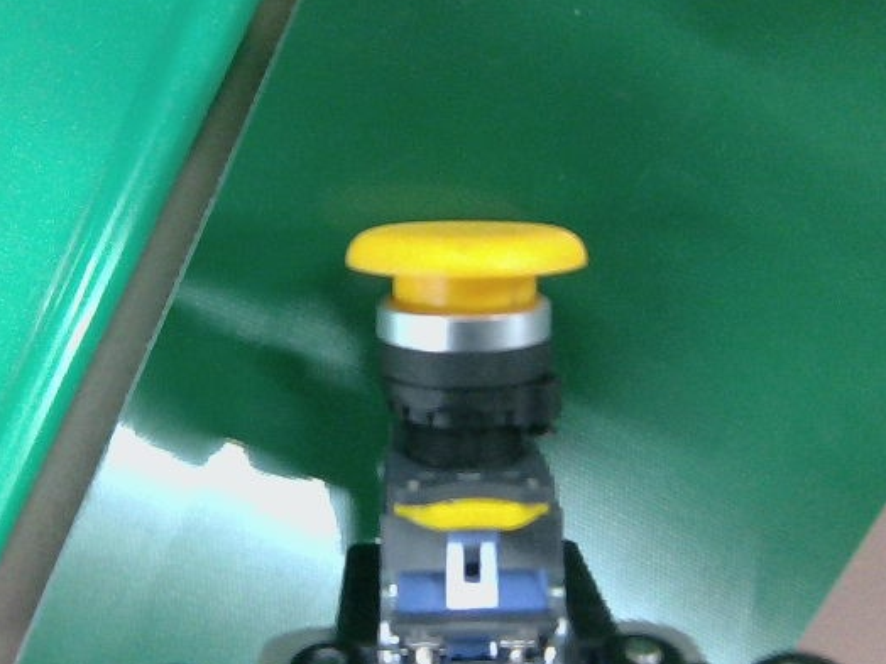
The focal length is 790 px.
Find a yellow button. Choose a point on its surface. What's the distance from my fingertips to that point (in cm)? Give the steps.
Where the fingertips would meet: pixel (460, 592), depth ~ 16.0 cm
Yellow button: pixel (453, 267), depth ~ 11.8 cm
Ahead = object depth - fingertip depth = 11.8 - 16.0 = -4.2 cm
Right of the fingertips ~ -0.4 cm
Down from the fingertips ~ -6.4 cm
Straight-line distance = sqrt(ahead**2 + right**2 + down**2) = sqrt((-4.2)**2 + (-0.4)**2 + (-6.4)**2) = 7.7 cm
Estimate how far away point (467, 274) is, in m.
0.118
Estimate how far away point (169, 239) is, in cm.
21.1
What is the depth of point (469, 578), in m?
0.118
